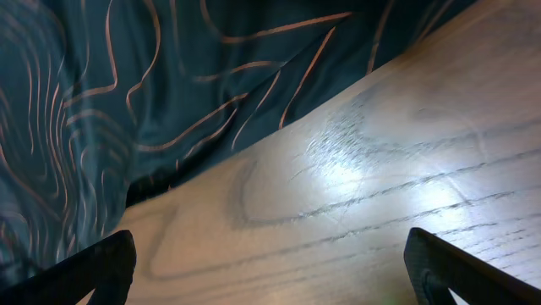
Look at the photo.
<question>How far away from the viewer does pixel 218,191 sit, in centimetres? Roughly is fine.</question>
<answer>~19 centimetres</answer>
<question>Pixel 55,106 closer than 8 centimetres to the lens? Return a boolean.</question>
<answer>false</answer>
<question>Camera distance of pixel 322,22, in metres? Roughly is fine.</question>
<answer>~0.12 metres</answer>
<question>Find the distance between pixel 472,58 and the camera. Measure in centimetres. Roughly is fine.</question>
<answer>~11 centimetres</answer>
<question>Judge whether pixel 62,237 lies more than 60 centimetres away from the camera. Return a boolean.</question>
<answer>false</answer>
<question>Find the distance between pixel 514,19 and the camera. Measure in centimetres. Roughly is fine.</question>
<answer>~10 centimetres</answer>
